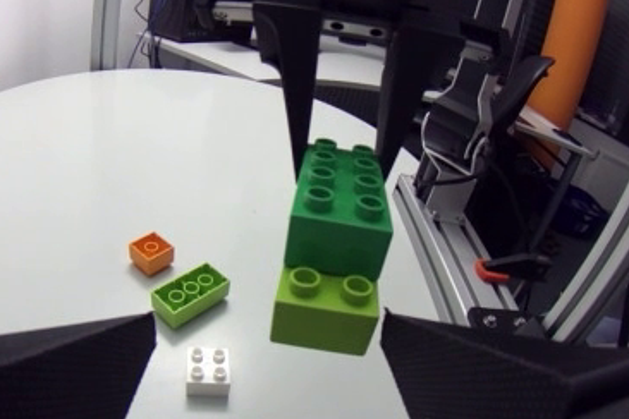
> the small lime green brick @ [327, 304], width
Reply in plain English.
Somewhere near 2.9 centimeters.
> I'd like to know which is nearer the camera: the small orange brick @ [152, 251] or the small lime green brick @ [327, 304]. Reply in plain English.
the small lime green brick
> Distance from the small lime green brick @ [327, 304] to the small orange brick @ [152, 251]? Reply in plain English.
My estimate is 27.2 centimeters.
